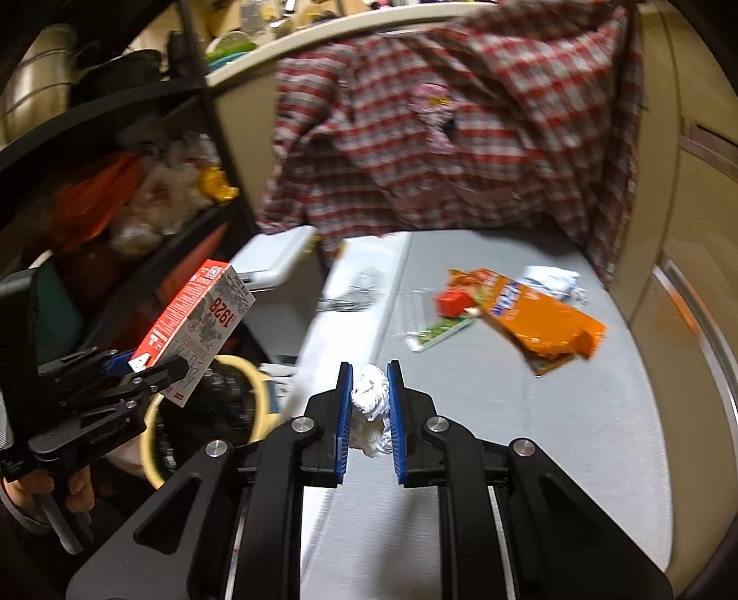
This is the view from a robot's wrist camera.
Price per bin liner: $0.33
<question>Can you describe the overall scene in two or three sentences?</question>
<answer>A black gripper holds a crumpled white item over a grey surface scattered with packaging, including a shiny orange wrapper. A second gripper on the left holds a red and white box near a bin with a yellow rim. Checked cloth hangs at the back, and cluttered dark shelves stand on the left.</answer>
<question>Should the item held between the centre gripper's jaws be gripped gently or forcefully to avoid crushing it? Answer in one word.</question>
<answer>Gently</answer>
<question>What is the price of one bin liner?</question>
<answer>$0.33 per liner</answer>
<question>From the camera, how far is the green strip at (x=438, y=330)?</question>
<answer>about 38.5 cm</answer>
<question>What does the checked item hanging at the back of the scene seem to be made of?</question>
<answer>It seems to be made of fabric.</answer>
